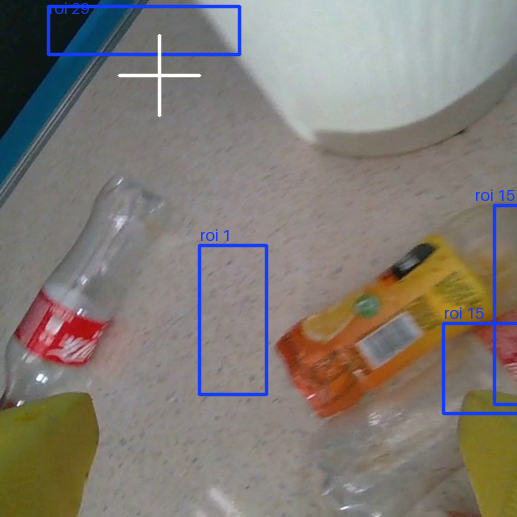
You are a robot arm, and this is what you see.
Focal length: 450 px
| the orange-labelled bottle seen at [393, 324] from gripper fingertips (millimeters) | 177 |
